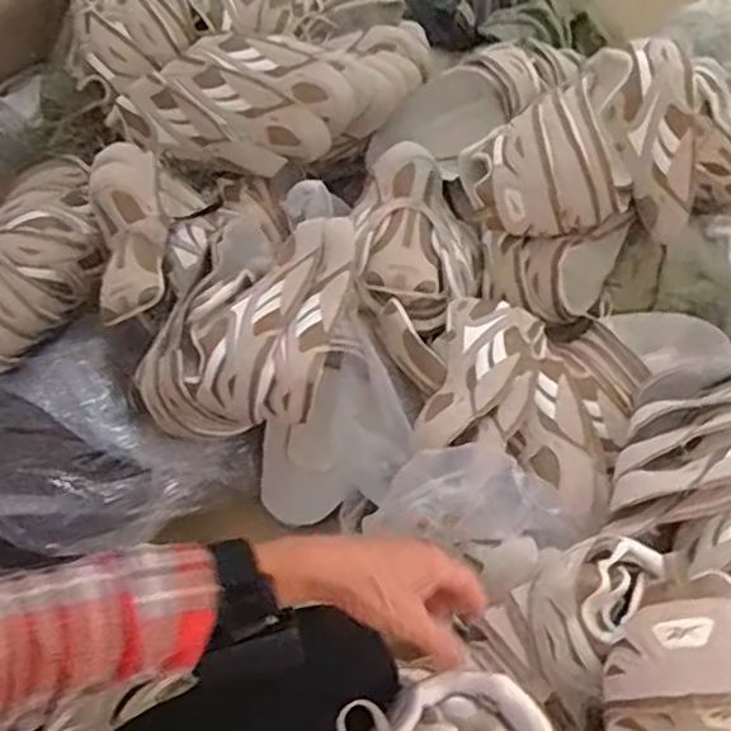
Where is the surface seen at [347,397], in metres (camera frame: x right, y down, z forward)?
(-0.024, 0.043, 0.968)

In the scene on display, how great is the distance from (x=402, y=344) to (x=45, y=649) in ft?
1.972

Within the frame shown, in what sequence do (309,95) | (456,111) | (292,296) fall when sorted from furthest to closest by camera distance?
(456,111) → (309,95) → (292,296)

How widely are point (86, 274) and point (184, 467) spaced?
0.283m

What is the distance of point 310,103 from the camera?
1.027 m

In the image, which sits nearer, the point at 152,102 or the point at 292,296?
the point at 292,296

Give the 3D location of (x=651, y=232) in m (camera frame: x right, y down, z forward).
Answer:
(0.386, -0.179, 0.989)

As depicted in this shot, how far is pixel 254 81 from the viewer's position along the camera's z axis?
1011mm

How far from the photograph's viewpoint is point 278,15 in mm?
1151

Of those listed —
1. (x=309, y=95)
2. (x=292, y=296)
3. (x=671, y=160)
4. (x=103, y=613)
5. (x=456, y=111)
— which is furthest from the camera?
(x=456, y=111)

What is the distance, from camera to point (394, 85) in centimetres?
113.6

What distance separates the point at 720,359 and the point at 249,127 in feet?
2.450

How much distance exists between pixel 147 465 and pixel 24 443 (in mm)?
140

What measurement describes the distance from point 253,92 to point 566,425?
615 millimetres

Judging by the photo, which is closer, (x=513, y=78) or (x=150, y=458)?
(x=150, y=458)

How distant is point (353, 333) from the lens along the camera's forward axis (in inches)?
37.03

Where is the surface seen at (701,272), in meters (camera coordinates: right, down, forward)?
(0.477, -0.132, 1.040)

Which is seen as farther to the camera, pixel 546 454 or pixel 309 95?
pixel 309 95

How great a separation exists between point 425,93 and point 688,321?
1.721ft

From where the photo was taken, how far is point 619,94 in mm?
937

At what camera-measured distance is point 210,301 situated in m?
0.799

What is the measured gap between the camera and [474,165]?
97.4 cm

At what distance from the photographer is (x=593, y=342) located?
986 millimetres
